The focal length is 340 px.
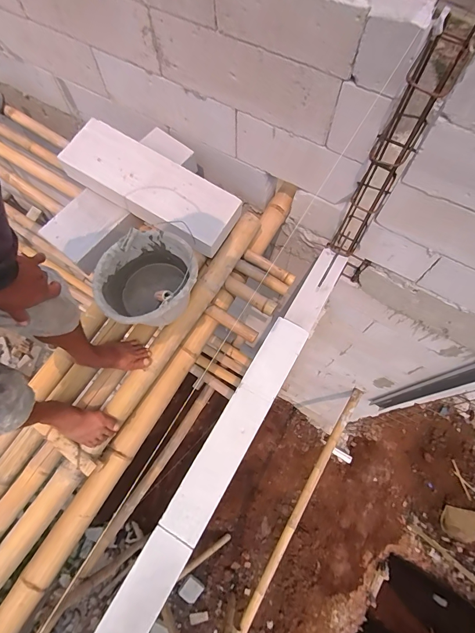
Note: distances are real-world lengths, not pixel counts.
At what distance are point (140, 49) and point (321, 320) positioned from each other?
4.910 ft

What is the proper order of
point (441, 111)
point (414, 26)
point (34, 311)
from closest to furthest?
1. point (34, 311)
2. point (414, 26)
3. point (441, 111)

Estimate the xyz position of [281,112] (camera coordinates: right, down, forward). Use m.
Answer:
(0.130, -0.605, 1.018)

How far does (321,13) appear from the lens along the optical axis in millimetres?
768

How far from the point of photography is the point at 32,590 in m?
0.932

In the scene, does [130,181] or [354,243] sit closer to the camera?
[130,181]

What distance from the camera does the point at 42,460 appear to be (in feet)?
3.119

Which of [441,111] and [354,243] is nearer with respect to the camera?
[441,111]

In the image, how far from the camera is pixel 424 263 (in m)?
1.174

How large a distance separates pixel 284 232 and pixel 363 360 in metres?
1.059

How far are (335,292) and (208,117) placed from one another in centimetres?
94.3

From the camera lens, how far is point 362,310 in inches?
65.25

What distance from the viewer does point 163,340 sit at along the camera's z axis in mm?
1064

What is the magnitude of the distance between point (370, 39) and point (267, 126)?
383 mm

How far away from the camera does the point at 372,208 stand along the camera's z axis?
1127mm

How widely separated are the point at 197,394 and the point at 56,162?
6.048ft

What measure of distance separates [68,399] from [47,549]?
16.20 inches

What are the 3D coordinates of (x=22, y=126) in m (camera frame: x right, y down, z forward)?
(-0.910, -0.807, 1.453)

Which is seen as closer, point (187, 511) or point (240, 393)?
point (187, 511)

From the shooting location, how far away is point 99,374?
1054mm

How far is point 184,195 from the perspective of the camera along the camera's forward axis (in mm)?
1121

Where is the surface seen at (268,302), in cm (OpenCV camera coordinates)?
(10.7, -4.7, 117.6)

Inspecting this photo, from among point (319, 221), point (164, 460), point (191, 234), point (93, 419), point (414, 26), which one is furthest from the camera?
point (164, 460)
